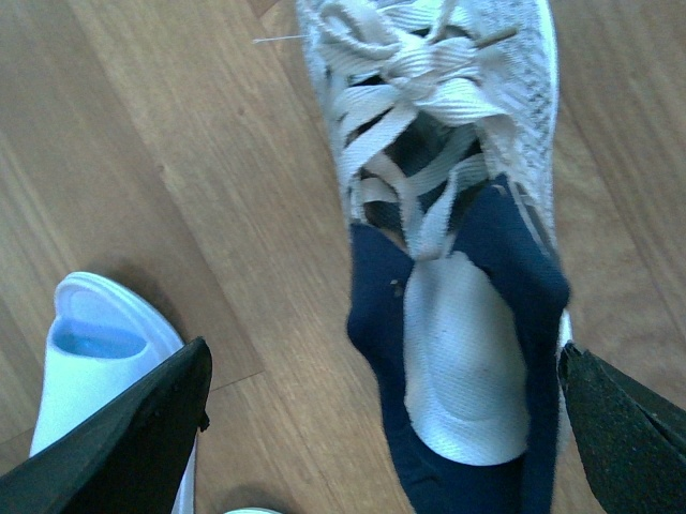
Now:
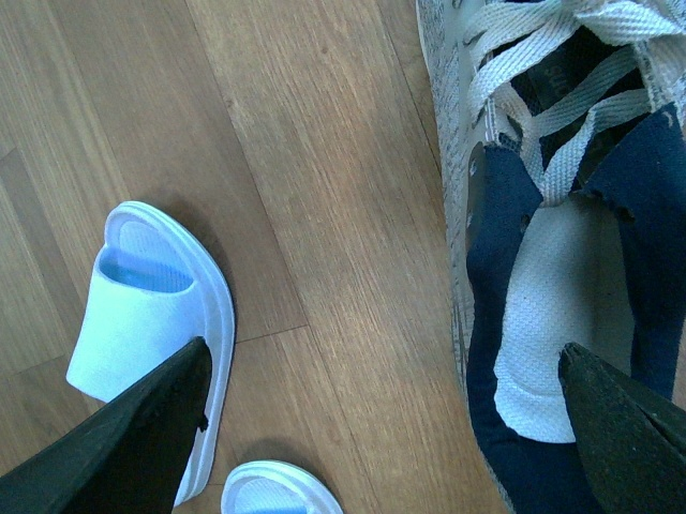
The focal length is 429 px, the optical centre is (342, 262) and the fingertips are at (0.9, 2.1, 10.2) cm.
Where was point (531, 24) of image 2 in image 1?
[382, 105]
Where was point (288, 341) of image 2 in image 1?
[248, 388]
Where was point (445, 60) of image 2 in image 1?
[328, 130]
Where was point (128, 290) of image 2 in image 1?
[82, 360]
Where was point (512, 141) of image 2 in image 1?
[391, 204]
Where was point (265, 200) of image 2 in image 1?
[206, 256]
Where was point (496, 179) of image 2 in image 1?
[362, 255]
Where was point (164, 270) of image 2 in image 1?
[120, 334]
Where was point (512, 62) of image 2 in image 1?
[369, 144]
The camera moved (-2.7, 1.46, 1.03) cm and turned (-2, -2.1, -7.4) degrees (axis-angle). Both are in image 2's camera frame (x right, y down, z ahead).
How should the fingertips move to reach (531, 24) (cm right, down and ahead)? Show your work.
In image 1: (382, 105)
Lens distortion: small
Without the rotation = (382, 105) rotated by (2, 2.1, 7.4) degrees = (420, 95)
Shift in x = 420 - 531 = -111 px
Pixels from centre = 420 - 342 = 78 px
Depth = (focal length * move right - pixels from centre * move ahead) / shift = (429 * (-2.7) - 78 * 1.03) / (-111) = (-1158.3 - 80.34) / (-111) = -1238.64 / (-111) = 11.2 cm
Right of the camera = (x - centre x) * depth / focal length = (531 - 342) * 11.2 / 429 = 4.9 cm
Down from the camera = (y - centre y) * depth / focal length = (24 - 262) * 11.2 / 429 = -6.2 cm
From the fingertips = (right, down, depth) - fingertips = (4.9, -6.2, 11.2) - (0.9, 2.1, 10.2) = (4.0, -8.3, 1.0) cm
Between the fingers? no
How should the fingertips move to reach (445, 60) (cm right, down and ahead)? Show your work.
In image 1: (328, 130)
Lens distortion: small
Without the rotation = (328, 130) rotated by (2, 2.1, 7.4) degrees = (362, 114)
Shift in x = 362 - 445 = -83 px
Pixels from centre = 362 - 342 = 20 px
Depth = (focal length * move right - pixels from centre * move ahead) / shift = (429 * (-2.7) - 20 * 1.03) / (-83) = (-1158.3 - 20.6) / (-83) = -1178.9 / (-83) = 14.2 cm
Right of the camera = (x - centre x) * depth / focal length = (445 - 342) * 14.2 / 429 = 3.4 cm
Down from the camera = (y - centre y) * depth / focal length = (60 - 262) * 14.2 / 429 = -6.7 cm
From the fingertips = (right, down, depth) - fingertips = (3.4, -6.7, 14.2) - (0.9, 2.1, 10.2) = (2.5, -8.8, 4.0) cm
Between the fingers? no
